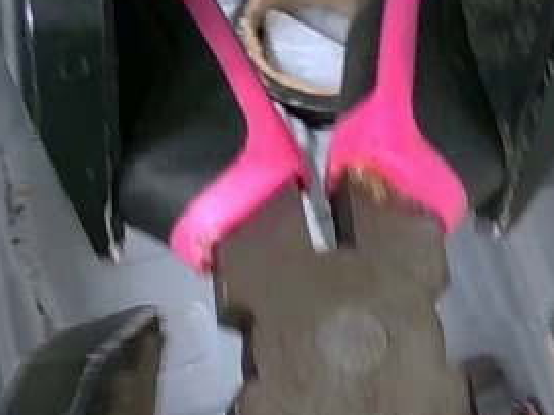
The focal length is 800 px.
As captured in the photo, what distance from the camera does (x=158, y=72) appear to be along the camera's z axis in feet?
0.292

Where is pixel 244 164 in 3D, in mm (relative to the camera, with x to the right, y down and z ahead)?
(-3, -4, 85)

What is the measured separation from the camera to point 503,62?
0.305 feet

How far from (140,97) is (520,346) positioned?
0.421ft

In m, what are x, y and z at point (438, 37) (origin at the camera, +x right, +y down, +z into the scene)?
(0.019, -0.020, 0.097)

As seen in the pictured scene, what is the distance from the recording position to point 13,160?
0.190 meters

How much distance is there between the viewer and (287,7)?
0.700 feet

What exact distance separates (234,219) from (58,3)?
0.027 meters

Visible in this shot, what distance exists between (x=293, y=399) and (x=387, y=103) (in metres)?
0.034

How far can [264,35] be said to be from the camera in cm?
21.2

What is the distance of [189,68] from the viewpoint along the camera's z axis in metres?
0.089

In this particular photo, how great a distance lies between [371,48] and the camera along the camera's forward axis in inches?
3.74

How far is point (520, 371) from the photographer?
182 millimetres

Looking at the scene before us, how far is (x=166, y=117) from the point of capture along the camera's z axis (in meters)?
0.087

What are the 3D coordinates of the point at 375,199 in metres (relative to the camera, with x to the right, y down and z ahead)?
(0.011, -0.001, 0.089)
